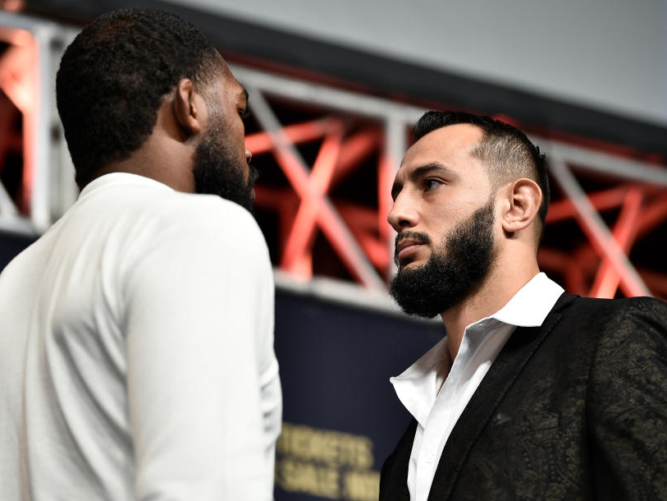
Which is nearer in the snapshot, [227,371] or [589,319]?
[227,371]

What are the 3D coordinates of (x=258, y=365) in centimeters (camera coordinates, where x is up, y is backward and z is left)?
(-14, -142, 9)

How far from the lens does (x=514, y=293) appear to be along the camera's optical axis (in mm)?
2354

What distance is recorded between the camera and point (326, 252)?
7527 millimetres

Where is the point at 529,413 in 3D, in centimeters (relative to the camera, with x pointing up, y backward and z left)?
(-27, -196, -32)

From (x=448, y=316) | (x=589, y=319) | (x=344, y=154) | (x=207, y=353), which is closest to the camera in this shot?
(x=207, y=353)

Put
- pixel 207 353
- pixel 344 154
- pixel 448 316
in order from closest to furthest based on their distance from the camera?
pixel 207 353 → pixel 448 316 → pixel 344 154

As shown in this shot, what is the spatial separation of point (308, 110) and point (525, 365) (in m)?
4.96

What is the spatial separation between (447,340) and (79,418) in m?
1.16

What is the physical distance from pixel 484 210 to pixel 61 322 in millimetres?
1218

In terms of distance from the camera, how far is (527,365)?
207cm

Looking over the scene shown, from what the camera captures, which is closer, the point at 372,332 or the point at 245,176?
the point at 245,176

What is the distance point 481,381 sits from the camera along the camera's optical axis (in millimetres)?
2106

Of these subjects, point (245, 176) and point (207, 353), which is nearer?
point (207, 353)

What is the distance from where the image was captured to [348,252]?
22.0 ft

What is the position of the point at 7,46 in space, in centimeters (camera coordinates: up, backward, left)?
(108, -626, 172)

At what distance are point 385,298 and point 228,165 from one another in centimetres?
501

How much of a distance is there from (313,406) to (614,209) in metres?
3.36

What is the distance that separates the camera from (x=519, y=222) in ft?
8.04

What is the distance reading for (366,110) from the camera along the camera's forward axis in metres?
6.83

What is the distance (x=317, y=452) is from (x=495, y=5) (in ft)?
10.5

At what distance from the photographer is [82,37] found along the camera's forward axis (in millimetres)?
1657

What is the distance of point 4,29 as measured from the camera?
6.07 meters
